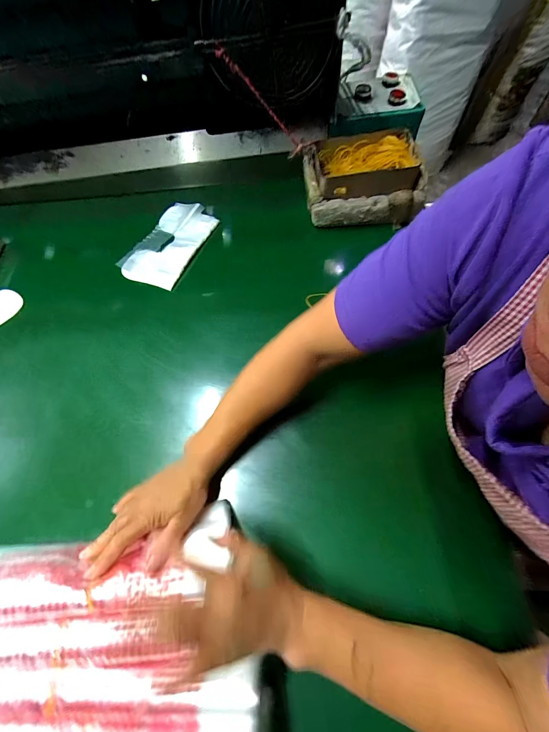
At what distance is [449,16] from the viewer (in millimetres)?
1014

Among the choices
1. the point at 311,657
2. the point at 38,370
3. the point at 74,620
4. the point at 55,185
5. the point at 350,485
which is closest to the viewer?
the point at 311,657

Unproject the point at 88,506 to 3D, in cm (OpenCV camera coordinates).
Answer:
(-24.9, 18.8, 40.1)

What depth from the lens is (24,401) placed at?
1.534 ft

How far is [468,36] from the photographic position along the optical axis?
1.06 m

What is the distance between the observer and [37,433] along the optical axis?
0.44 metres

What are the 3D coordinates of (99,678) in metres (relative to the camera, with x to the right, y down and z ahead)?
(-0.158, 0.282, 0.272)

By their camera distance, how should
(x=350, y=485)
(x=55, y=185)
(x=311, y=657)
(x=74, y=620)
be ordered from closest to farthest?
(x=311, y=657) → (x=74, y=620) → (x=350, y=485) → (x=55, y=185)

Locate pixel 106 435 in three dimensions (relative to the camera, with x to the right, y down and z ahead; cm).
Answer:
(-24.6, 10.1, 43.9)

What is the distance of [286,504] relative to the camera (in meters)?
0.39

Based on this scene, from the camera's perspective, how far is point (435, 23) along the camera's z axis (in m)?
1.02

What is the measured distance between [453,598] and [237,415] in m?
0.30

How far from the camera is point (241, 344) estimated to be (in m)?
0.48

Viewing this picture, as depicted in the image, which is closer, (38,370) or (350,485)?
(350,485)

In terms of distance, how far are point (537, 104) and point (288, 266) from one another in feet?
5.12

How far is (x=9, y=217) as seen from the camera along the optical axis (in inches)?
25.25

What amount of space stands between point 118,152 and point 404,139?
0.53 m

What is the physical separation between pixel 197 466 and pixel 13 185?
70.0 centimetres

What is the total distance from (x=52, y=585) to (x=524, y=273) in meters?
0.49

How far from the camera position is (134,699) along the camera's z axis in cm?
26.4

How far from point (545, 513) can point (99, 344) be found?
57.9 cm

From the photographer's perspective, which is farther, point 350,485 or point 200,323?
point 200,323

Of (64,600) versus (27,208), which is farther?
(27,208)
